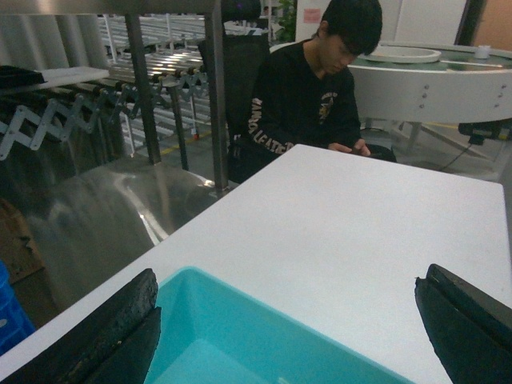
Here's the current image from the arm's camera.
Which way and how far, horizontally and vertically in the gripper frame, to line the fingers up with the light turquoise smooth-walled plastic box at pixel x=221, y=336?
left: 5.1 centimetres / down: 21.8 centimetres
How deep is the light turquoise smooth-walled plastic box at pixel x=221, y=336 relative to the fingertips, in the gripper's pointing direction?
around 13.9 centimetres
